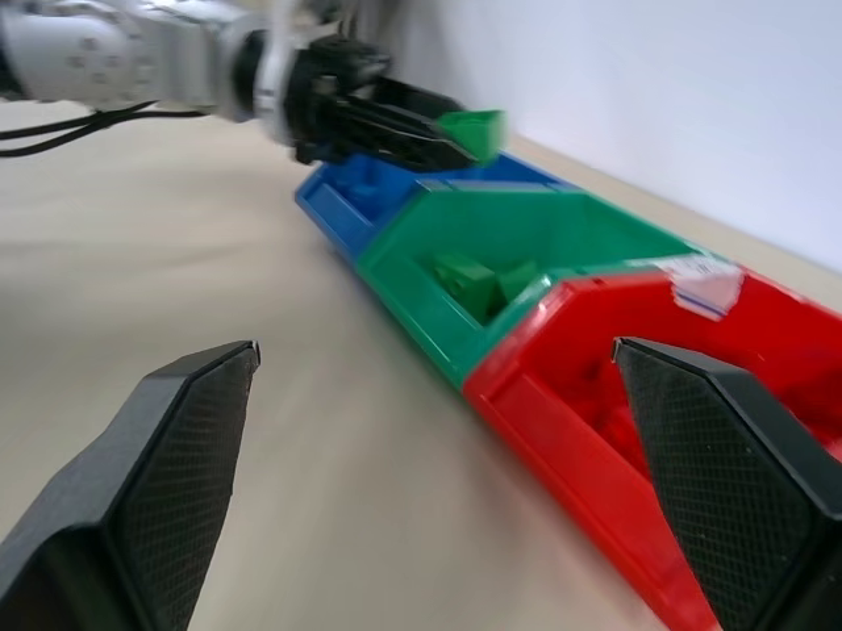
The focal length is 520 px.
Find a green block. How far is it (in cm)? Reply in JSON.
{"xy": [478, 130], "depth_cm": 26.0}
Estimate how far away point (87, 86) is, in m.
0.276
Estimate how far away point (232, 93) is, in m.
0.291
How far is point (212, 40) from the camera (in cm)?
27.5
